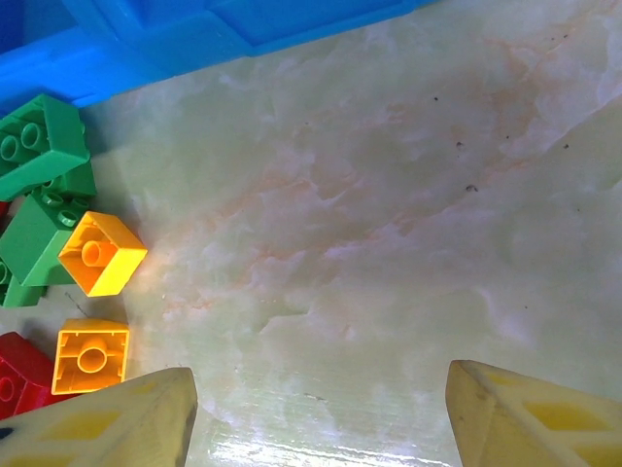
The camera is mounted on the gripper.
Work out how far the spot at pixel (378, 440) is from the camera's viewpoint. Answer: 15.9 centimetres from the camera.
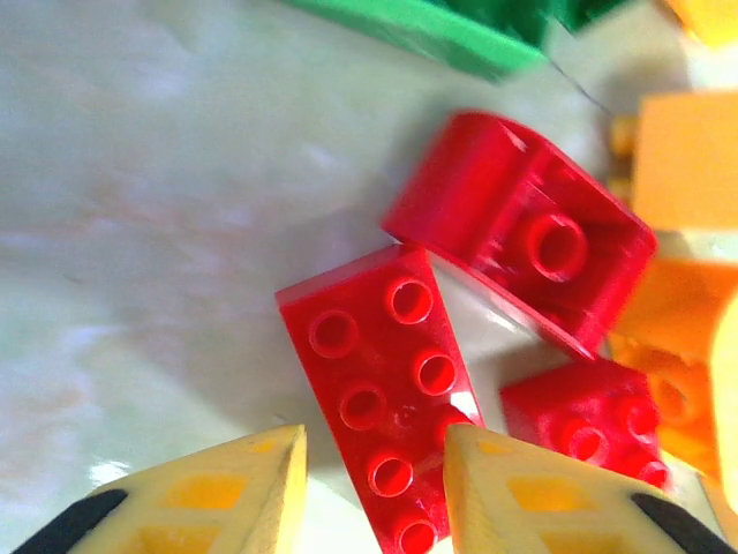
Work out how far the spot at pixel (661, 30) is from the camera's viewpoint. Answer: 12.1 centimetres from the camera.
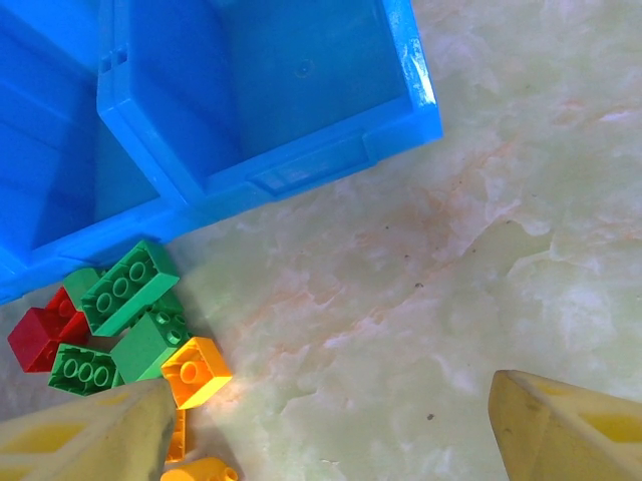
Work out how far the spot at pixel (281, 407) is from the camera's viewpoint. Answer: 23.9 centimetres from the camera.
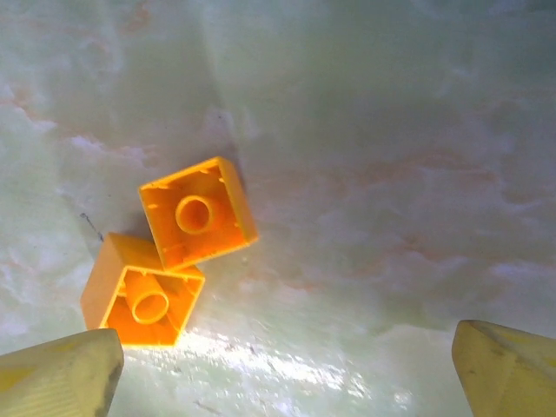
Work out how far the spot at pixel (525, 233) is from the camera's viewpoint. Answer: 12.3 centimetres from the camera.
